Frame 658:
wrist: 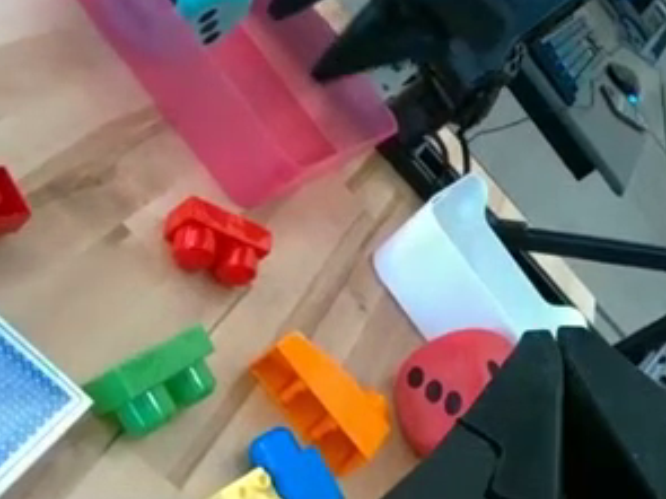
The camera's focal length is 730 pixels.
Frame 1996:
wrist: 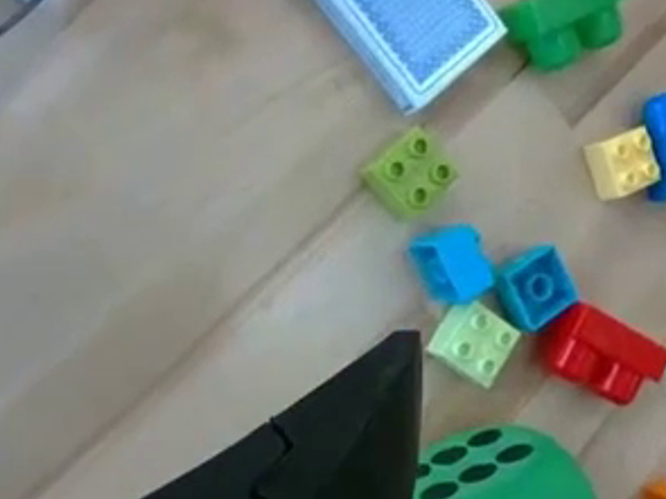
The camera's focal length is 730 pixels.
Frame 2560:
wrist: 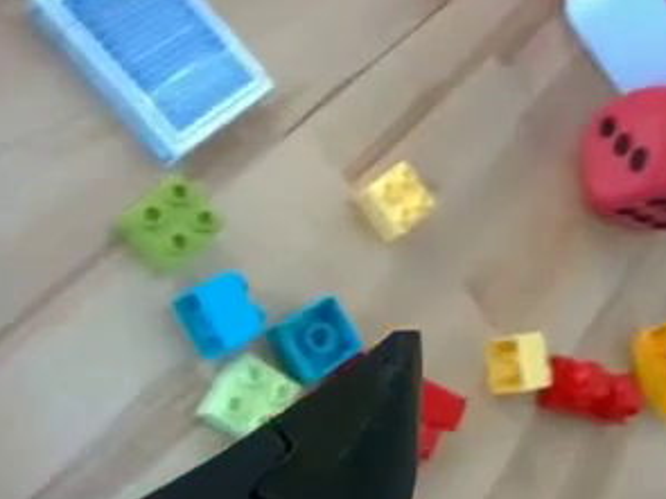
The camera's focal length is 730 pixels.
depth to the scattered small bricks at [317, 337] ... 36.9 cm
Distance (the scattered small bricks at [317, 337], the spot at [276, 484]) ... 30.5 cm
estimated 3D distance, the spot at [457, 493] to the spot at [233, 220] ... 19.0 cm
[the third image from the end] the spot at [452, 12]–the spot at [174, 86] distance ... 25.6 cm
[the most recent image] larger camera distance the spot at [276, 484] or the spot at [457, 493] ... The spot at [457, 493]
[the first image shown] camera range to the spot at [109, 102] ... 54.5 cm
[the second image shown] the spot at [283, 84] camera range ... 34.4 cm
